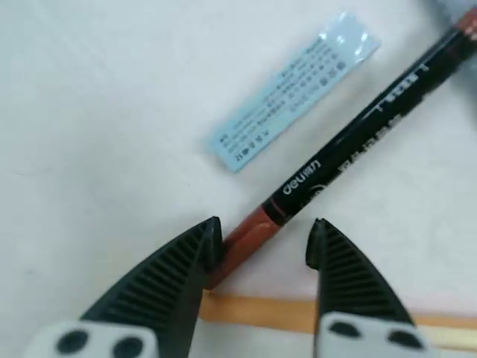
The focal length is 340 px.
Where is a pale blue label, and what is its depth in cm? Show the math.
Pixel: (295, 89)
Endpoints: (218, 155), (364, 27)
Apparent span = √((364 - 218)² + (155 - 27)²) = 194 px
Actual span ≈ 7.0 cm
Depth = focal length · actual span / apparent span = 340 · 7.0 / 194 = 12.3 cm
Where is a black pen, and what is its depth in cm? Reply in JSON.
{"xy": [350, 142], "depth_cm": 10.2}
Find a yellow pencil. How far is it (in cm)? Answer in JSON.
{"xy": [298, 312], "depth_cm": 13.8}
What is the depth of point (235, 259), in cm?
12.6
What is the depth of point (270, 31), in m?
0.131
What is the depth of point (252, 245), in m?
0.126
